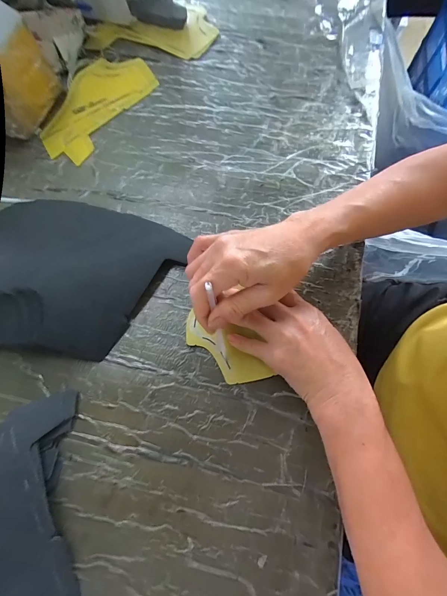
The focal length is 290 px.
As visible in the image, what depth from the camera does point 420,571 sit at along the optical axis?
0.18 metres

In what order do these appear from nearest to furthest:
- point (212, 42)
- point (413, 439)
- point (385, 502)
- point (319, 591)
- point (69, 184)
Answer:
point (385, 502) < point (319, 591) < point (413, 439) < point (69, 184) < point (212, 42)

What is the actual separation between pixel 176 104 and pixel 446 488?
1.788ft

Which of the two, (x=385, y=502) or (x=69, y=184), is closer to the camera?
(x=385, y=502)

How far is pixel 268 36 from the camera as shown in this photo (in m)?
0.44

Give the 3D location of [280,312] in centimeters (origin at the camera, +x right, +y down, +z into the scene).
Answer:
(5.4, 1.4, 26.7)

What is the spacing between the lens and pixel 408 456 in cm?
27.1

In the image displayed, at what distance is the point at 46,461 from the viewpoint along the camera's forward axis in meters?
0.28

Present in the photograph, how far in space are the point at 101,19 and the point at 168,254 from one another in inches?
16.99

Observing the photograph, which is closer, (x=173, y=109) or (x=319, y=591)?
(x=319, y=591)

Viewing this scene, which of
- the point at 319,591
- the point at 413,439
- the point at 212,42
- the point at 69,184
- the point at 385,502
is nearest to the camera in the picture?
the point at 385,502

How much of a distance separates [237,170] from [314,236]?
0.19 metres

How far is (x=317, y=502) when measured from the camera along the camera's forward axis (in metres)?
0.26

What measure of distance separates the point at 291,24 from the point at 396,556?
2.144ft

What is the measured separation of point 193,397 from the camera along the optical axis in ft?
0.97

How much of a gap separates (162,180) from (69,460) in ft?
1.11

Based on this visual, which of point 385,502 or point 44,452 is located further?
point 44,452

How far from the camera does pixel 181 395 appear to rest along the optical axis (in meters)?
0.30

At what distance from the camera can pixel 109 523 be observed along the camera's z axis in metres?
0.27

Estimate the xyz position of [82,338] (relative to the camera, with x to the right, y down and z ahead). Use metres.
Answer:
(-0.149, 0.042, 0.303)

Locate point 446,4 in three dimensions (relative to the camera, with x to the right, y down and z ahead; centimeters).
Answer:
(56.4, -74.3, 72.3)

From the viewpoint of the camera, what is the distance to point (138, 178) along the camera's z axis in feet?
1.25

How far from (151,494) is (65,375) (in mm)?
149
